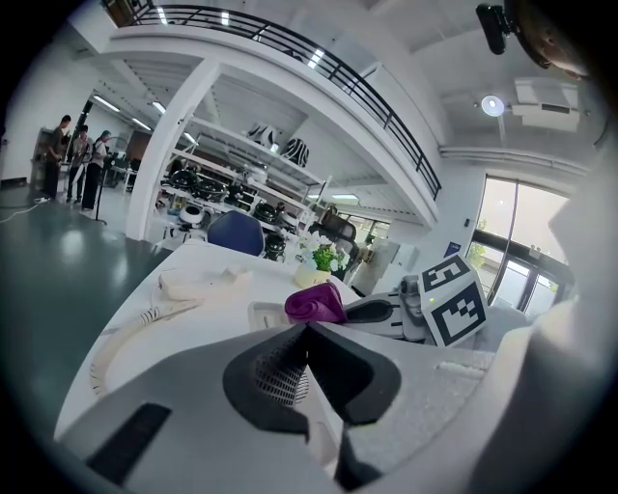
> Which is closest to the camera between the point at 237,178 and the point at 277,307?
The point at 277,307.
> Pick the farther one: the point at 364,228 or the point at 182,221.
The point at 364,228.
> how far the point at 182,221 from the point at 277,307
Approximately 190 cm.
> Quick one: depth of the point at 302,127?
Approximately 206 cm.
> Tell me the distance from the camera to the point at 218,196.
Approximately 154 cm.
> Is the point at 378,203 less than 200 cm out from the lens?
Nope.
